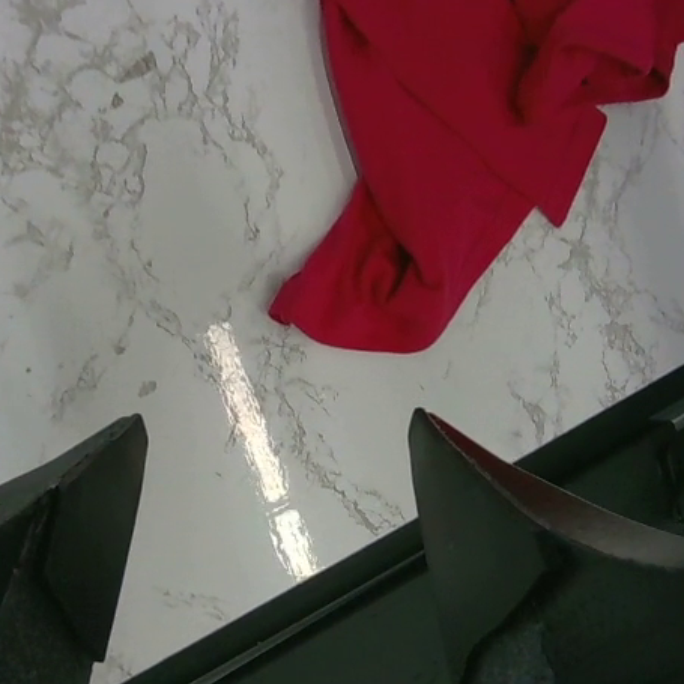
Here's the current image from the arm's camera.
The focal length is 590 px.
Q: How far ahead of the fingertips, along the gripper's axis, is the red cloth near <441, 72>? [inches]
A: About 11.4 inches
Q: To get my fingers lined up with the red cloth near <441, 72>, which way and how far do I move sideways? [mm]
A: 103 millimetres to the right
